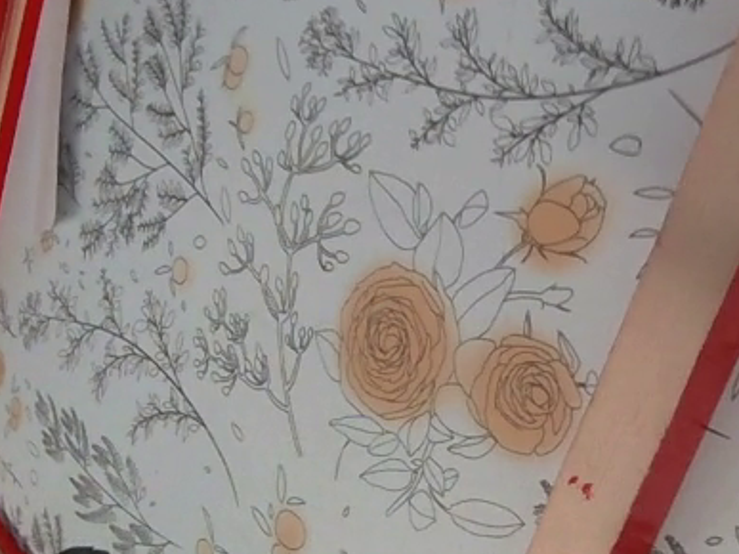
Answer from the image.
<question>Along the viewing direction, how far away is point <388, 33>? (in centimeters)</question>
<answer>21.3 centimeters</answer>
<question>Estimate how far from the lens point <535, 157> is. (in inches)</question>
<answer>7.1 inches</answer>
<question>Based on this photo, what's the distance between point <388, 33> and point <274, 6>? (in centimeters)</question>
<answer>5.0 centimeters</answer>
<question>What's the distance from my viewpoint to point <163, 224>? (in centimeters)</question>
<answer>28.2 centimeters</answer>
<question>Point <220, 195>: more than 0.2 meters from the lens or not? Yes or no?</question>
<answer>yes</answer>
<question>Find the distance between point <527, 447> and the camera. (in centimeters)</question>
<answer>17.8 centimeters</answer>
